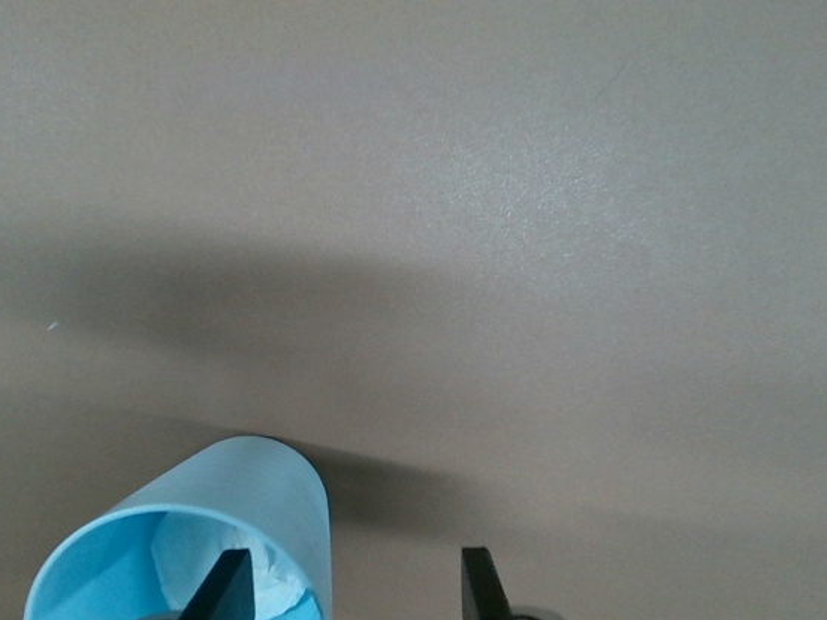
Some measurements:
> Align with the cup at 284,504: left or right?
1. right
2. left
2
